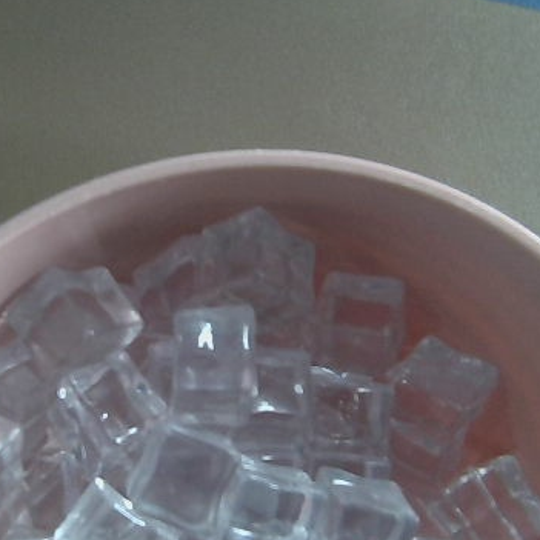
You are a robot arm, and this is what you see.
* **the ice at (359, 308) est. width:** 2.5 cm
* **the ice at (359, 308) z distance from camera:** 19.3 cm
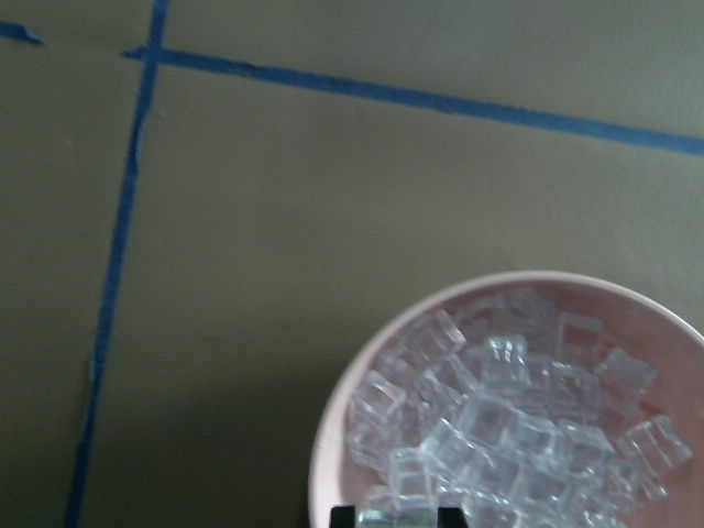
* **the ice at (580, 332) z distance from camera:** 26.7 cm
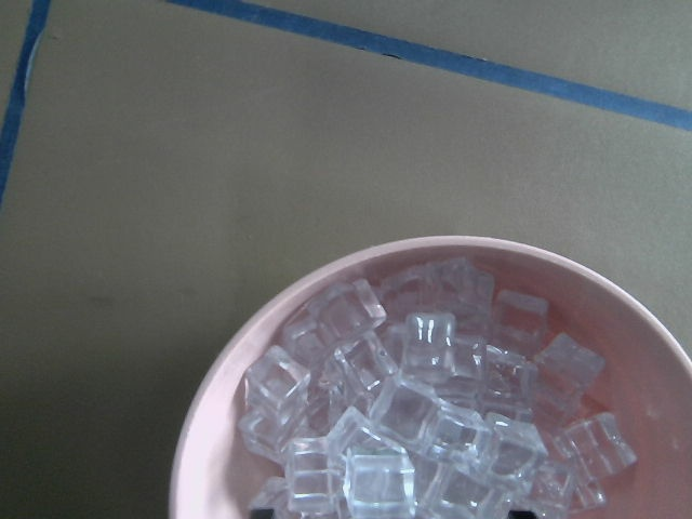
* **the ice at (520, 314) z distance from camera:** 22.2 cm
